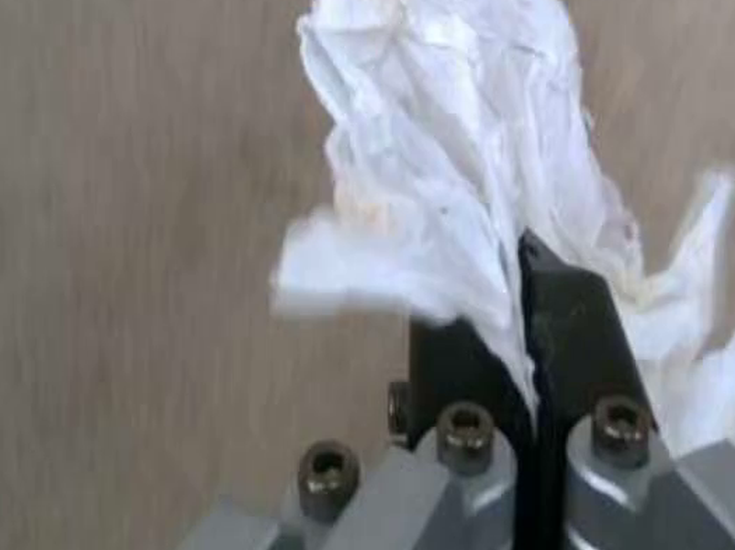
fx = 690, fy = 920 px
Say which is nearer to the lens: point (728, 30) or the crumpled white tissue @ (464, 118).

The crumpled white tissue @ (464, 118)

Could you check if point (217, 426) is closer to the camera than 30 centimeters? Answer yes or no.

Yes

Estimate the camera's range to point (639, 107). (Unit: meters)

About 0.280 meters

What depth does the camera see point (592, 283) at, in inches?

About 4.9 inches

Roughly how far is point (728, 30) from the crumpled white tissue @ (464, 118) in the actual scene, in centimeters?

About 23.5 centimeters

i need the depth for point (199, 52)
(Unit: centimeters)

About 24.0 centimeters

